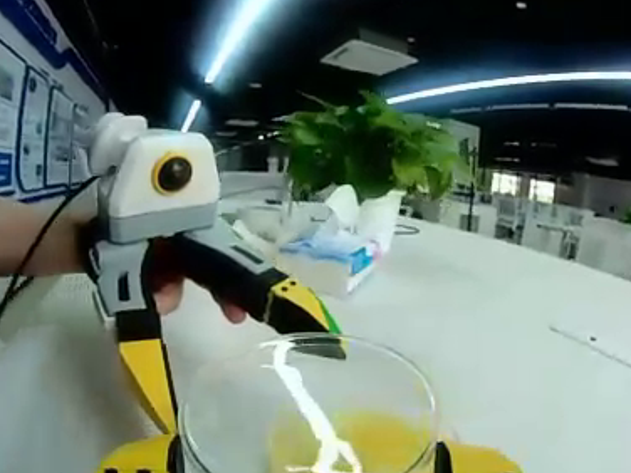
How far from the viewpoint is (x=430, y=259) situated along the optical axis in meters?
0.691

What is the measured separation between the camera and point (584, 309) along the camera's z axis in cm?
41.8

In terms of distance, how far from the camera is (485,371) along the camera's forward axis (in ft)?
0.841

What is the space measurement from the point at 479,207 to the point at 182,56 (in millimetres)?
4662

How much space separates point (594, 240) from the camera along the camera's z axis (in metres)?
1.967

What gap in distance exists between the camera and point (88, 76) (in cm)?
386.9

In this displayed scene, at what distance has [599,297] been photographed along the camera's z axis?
480 mm

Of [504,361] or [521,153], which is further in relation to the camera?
[521,153]

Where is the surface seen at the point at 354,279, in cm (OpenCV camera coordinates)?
(5.0, 5.3, 44.3)

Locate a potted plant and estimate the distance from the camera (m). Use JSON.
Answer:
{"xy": [370, 143], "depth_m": 0.593}

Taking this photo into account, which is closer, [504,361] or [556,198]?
[504,361]

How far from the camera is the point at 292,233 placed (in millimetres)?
806

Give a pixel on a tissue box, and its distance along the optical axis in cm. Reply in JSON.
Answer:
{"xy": [328, 252], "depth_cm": 43.2}

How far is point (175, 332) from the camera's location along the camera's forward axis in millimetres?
300

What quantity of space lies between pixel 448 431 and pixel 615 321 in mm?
398

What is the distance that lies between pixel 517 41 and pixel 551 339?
395.4 cm

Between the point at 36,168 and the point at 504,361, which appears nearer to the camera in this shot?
the point at 504,361

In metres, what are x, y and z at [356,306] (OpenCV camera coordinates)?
(0.047, 0.079, 0.398)

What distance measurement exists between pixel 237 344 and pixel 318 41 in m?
4.429

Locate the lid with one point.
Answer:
(306,395)
